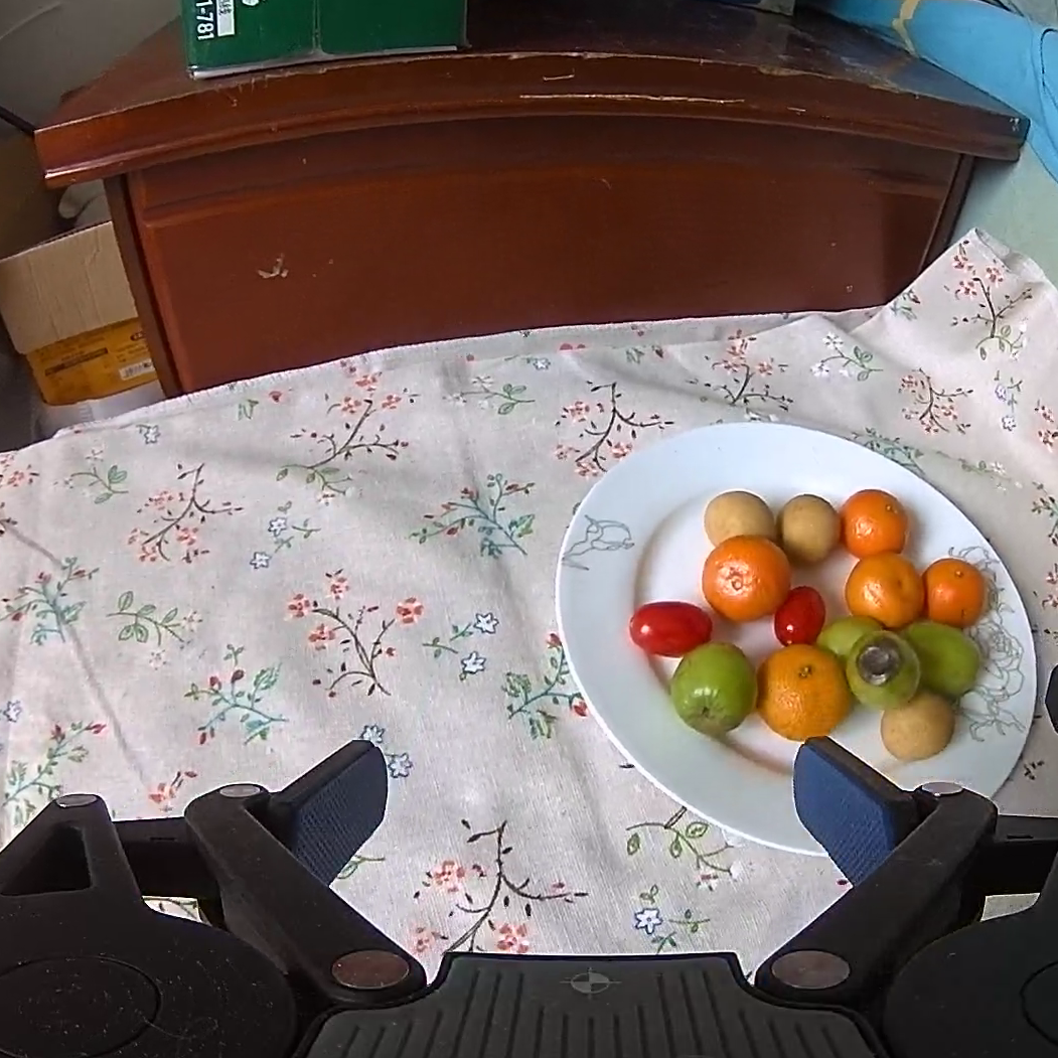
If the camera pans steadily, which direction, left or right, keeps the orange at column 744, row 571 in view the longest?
right

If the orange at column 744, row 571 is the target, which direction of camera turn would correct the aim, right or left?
right

